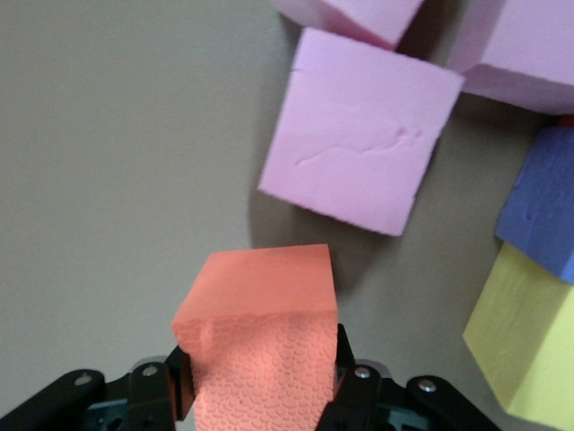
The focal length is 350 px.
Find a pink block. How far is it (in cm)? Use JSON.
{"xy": [359, 144], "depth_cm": 13.1}
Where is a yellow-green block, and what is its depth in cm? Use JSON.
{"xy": [525, 346], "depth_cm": 14.7}
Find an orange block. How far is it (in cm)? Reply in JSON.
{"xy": [258, 310], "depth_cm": 12.0}
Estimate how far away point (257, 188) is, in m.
0.20
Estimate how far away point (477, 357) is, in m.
0.18
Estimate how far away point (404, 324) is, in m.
0.21
